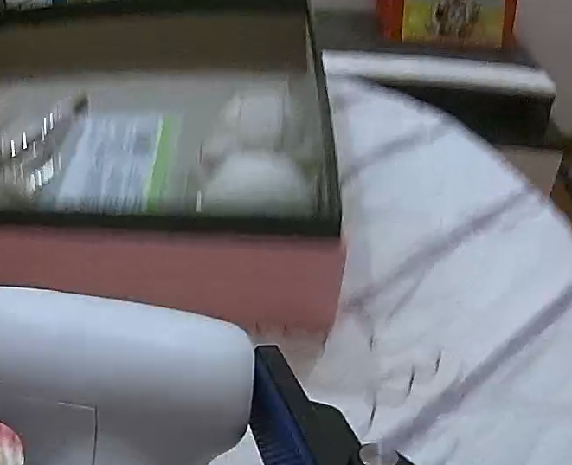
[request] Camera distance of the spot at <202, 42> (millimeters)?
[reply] 343 mm
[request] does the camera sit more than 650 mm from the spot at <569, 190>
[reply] yes
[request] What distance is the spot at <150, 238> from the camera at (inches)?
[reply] 6.8 in
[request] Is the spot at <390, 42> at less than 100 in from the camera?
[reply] yes
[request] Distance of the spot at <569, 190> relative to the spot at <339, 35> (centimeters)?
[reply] 80.2 cm
